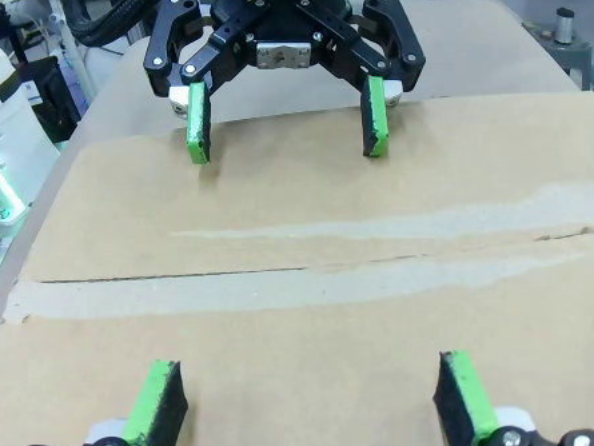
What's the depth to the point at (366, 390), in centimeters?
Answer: about 15.6cm
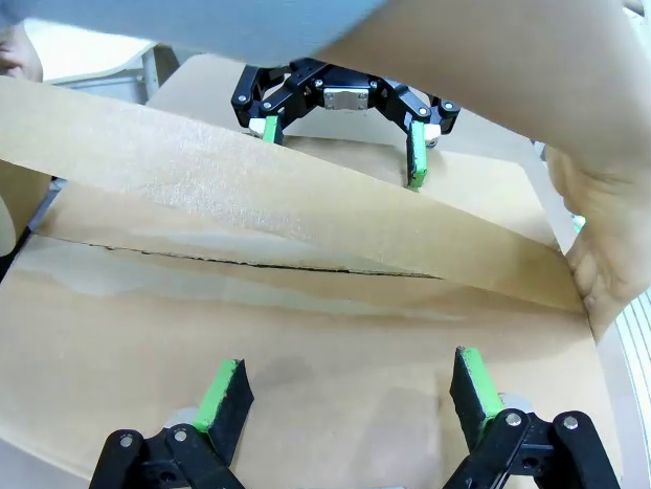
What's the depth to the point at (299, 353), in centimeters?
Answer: about 16.7cm
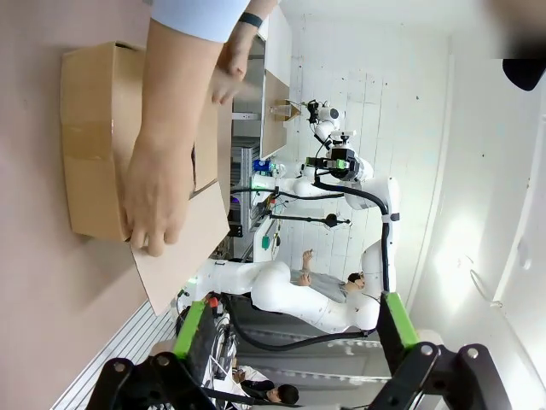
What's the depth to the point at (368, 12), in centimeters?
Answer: about 212.7cm
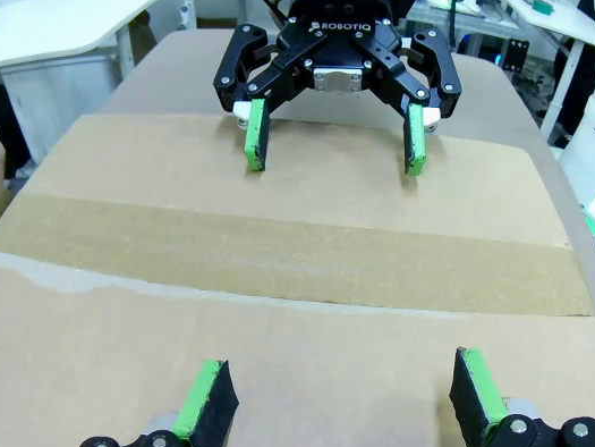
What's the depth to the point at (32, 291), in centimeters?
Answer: about 18.3cm
